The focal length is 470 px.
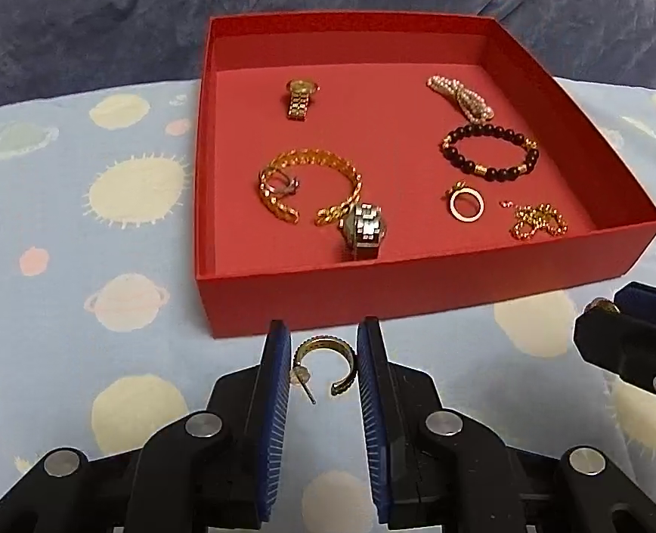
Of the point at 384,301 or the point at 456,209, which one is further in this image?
the point at 456,209

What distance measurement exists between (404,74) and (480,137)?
9.1cm

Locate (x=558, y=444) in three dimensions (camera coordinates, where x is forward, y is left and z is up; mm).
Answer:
(187, -106, -85)

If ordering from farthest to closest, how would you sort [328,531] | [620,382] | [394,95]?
[394,95] → [620,382] → [328,531]

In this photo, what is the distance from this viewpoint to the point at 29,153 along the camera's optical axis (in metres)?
0.277

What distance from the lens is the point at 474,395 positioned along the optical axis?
0.202m

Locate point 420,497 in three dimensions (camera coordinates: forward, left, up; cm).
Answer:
(7.0, -1.5, -3.9)

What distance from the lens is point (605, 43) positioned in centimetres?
78.3

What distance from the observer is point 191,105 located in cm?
31.9

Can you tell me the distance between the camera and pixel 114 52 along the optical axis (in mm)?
685

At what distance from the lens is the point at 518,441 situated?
0.619ft

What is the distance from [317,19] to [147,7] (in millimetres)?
495

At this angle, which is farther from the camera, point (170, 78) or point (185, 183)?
point (170, 78)

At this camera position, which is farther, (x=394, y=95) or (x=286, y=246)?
(x=394, y=95)

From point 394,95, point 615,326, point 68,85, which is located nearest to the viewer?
point 615,326

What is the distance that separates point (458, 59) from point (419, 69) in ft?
0.136

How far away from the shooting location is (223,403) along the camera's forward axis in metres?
0.093

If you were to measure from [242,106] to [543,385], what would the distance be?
0.265 meters

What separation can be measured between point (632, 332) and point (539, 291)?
123 mm

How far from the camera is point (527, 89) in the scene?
0.317 meters

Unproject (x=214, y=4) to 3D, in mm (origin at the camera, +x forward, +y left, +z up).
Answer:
(666, 189, 425)

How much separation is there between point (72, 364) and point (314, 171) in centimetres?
17.6

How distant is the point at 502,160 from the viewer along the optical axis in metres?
0.300
